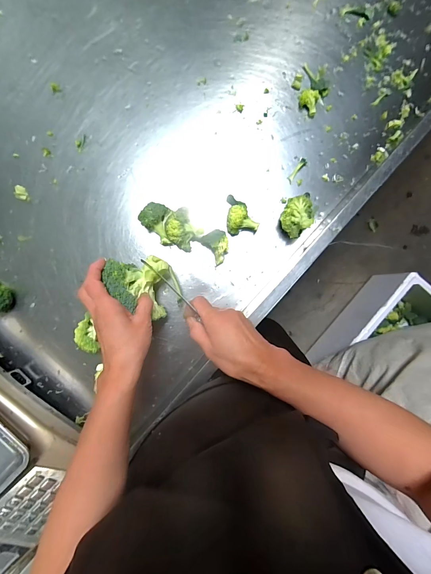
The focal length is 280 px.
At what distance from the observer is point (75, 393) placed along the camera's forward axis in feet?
1.55

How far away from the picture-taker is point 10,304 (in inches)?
18.15

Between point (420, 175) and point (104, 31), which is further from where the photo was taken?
point (420, 175)

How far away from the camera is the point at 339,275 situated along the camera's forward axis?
4.143 feet

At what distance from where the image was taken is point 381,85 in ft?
1.57

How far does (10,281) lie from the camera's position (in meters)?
0.47

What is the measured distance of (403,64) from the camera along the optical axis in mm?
476

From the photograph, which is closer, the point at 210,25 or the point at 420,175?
the point at 210,25

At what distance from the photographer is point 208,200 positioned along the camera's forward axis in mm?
474

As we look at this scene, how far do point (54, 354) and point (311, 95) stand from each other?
593 mm

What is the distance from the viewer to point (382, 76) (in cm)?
47.8

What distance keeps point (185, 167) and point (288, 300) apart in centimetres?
93.4

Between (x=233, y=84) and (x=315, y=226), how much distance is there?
27.3 cm

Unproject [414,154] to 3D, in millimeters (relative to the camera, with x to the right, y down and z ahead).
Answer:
(874, -582, 1246)

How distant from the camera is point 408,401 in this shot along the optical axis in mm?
628

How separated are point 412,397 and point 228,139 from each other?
66.0cm

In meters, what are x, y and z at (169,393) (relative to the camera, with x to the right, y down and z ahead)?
(-0.077, 0.177, 0.470)

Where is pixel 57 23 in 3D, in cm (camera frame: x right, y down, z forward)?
(-25.7, -42.9, 46.2)

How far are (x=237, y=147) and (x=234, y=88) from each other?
0.10 m

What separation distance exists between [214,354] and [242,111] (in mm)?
394
